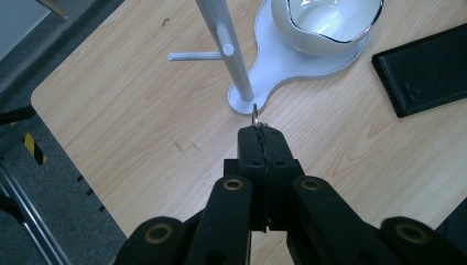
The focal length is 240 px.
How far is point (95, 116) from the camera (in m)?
0.406
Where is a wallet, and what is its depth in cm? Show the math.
Pixel: (421, 69)
Endpoints: (418, 39), (439, 105)
Apparent span = sqrt((439 - 418)^2 + (105 - 39)^2) = 69 px
True span: about 9.4 cm
Distance = focal length * true span / apparent span = 240 * 9.4 / 69 = 32.7 cm
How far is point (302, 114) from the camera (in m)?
0.347
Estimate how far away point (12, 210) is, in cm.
105.2
